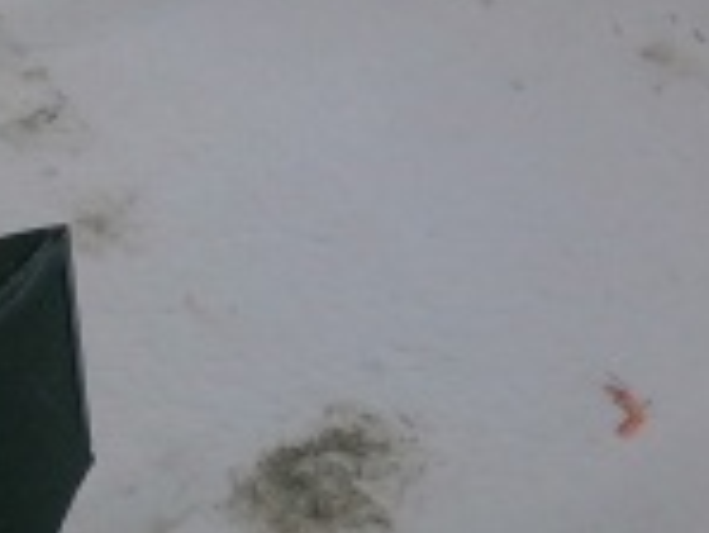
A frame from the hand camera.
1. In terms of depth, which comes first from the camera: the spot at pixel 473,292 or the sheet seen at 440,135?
The spot at pixel 473,292.
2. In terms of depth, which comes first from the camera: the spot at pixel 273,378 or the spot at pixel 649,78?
The spot at pixel 273,378.
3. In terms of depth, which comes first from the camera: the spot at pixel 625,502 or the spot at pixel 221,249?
The spot at pixel 625,502.
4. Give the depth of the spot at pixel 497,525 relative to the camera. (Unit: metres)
0.163m.
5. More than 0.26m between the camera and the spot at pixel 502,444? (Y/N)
N.
